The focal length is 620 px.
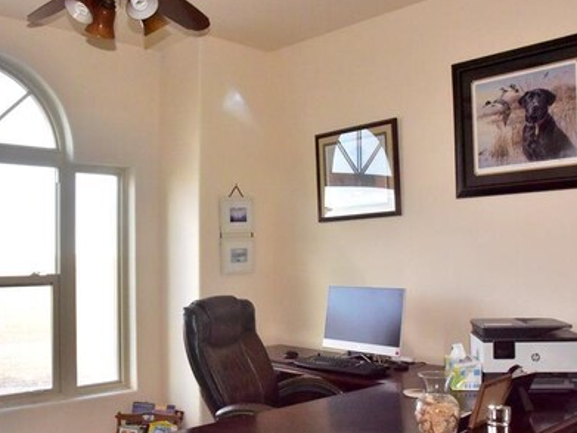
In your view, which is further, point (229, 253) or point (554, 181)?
point (229, 253)

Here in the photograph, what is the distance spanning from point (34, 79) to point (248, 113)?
144 cm

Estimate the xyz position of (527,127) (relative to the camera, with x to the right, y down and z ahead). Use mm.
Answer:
(1203, -444, 3262)

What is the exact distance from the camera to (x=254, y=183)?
4.42 meters

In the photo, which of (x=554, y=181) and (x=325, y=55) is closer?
(x=554, y=181)

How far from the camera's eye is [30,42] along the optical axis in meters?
3.87

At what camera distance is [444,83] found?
11.8ft

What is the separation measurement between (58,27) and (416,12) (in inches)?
88.4

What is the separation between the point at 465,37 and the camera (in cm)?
354

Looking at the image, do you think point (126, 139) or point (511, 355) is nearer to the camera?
point (511, 355)

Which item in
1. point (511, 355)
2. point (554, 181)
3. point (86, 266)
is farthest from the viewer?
point (86, 266)

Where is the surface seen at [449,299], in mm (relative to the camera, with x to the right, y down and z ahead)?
(895, 465, 3526)

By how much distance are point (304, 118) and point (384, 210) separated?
967 millimetres

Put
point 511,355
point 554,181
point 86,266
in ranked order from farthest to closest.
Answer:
point 86,266 → point 554,181 → point 511,355

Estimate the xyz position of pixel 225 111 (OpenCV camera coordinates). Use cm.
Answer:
(-44, -72, 427)

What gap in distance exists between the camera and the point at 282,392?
10.2ft

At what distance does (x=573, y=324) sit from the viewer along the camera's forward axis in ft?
10.1

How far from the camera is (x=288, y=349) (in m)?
4.03

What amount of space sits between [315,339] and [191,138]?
63.4 inches

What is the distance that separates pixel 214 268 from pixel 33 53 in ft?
5.91

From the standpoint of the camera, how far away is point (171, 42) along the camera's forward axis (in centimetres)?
432

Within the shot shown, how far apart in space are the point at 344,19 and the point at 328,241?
142cm

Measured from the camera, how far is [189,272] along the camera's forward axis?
415 cm
